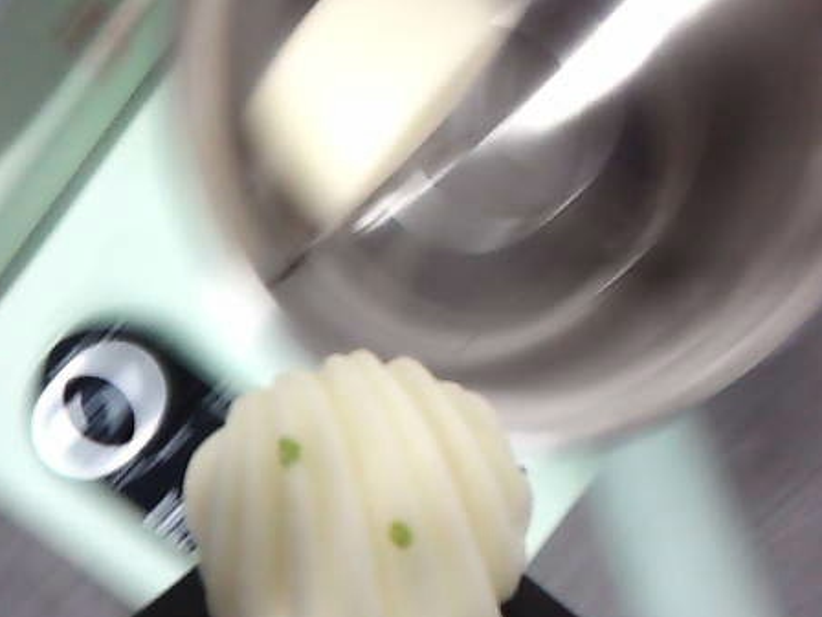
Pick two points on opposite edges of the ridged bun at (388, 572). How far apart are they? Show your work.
True span ≈ 4.0 cm
Endpoints: (210, 610), (526, 543)
Span in the image = √((526 − 210)² + (610 − 543)²) = 323 px
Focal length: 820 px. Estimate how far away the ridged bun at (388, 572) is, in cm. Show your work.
Depth = focal length × true span ÷ span in the image = 820 × 4.0 ÷ 323 = 10.2 cm
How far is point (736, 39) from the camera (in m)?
0.186
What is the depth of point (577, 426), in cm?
17.3
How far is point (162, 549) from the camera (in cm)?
25.7
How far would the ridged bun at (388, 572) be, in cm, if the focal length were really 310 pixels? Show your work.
Depth = focal length × true span ÷ span in the image = 310 × 4.0 ÷ 323 = 3.8 cm
